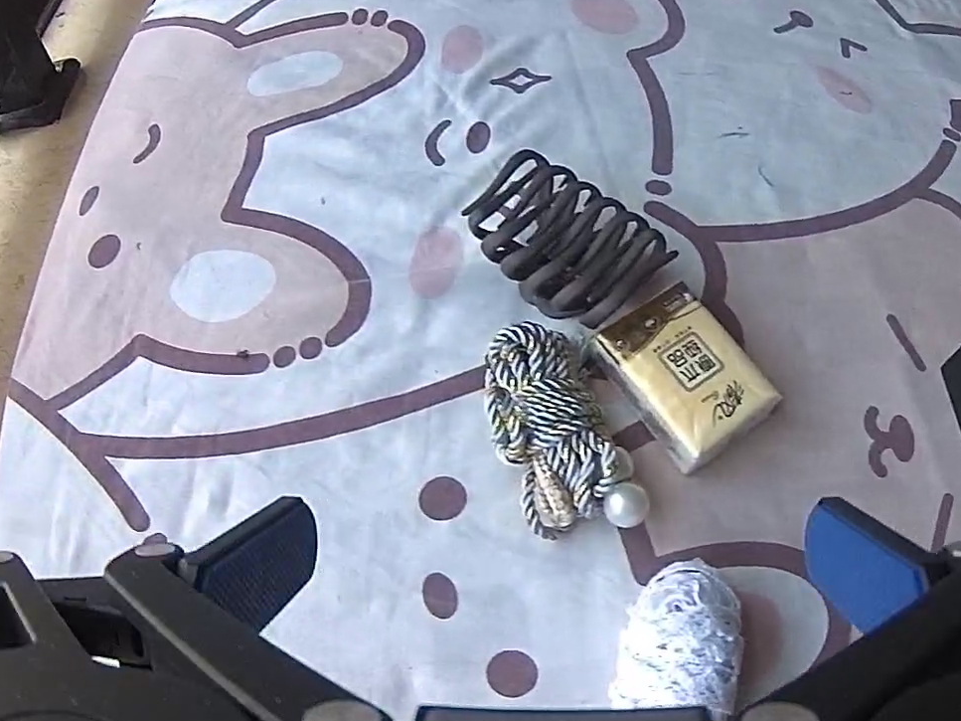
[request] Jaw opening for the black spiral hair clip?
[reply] I'd say 6.2 centimetres.
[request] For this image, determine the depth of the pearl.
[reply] It's 29.7 centimetres away.
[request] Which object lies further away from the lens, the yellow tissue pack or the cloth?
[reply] The farther one is the cloth.
